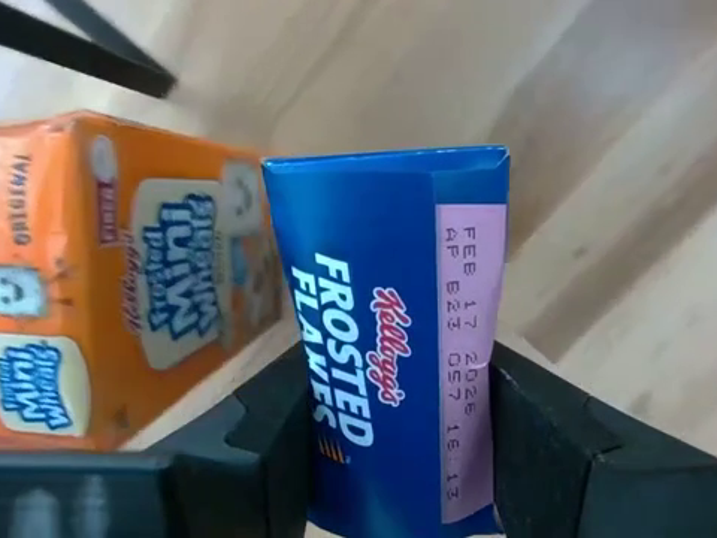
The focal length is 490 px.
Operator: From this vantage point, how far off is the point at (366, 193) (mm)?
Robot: ~73 mm
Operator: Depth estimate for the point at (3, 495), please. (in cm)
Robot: ~3.6 cm
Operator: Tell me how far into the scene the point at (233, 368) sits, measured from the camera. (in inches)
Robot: ~9.0 in
